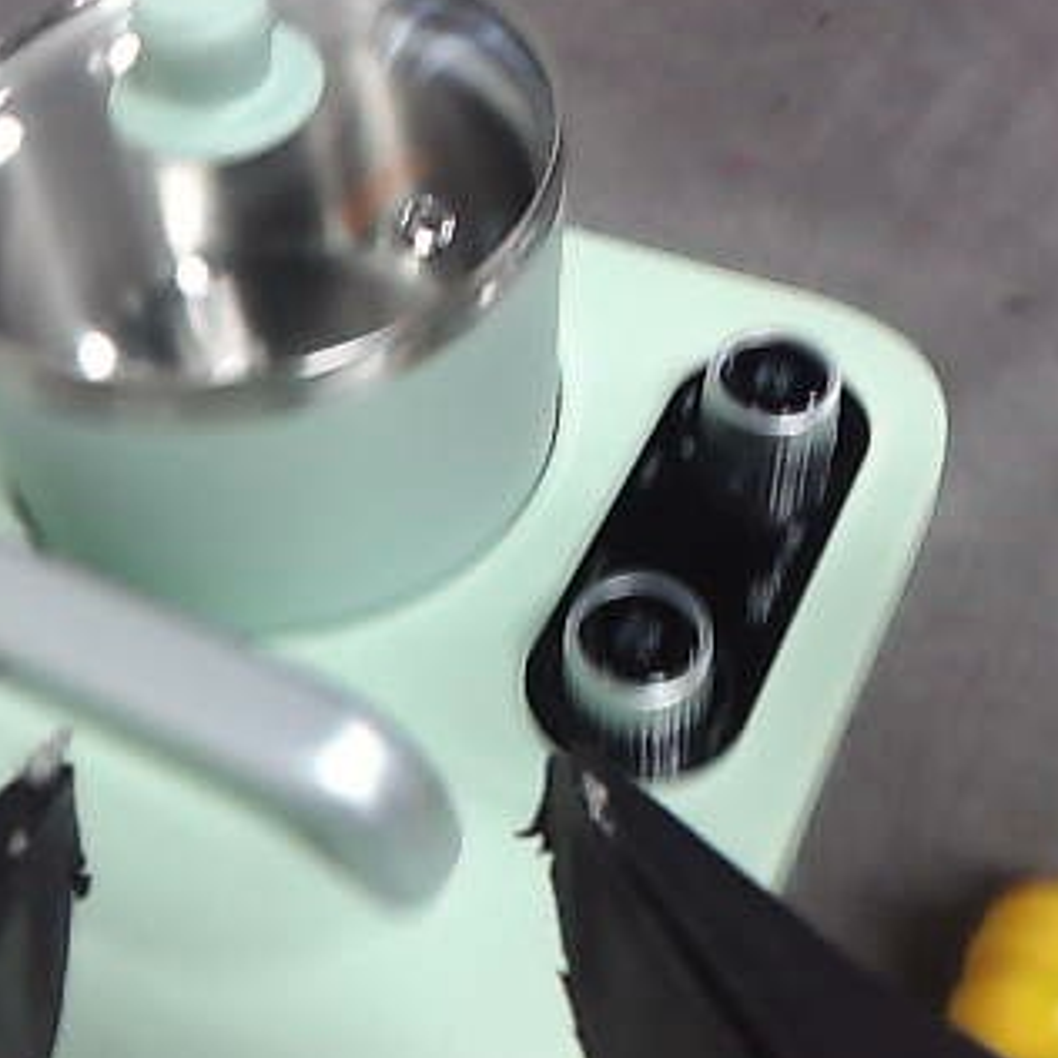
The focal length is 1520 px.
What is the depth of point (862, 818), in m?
0.383
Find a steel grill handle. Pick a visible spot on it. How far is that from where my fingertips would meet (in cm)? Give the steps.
Where the fingertips would meet: at (325, 801), depth: about 12.3 cm
Steel grill handle: at (172, 704), depth: about 28.8 cm
Forward = object depth - fingertip depth = 28.8 - 12.3 = 16.5 cm
Right of the fingertips: about -2.8 cm
Down from the fingertips: about 2.1 cm
Straight-line distance = sqrt(forward^2 + right^2 + down^2) = sqrt(16.5^2 + (-2.8)^2 + 2.1^2) = 16.9 cm
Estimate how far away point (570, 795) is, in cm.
10.9
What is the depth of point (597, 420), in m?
0.406
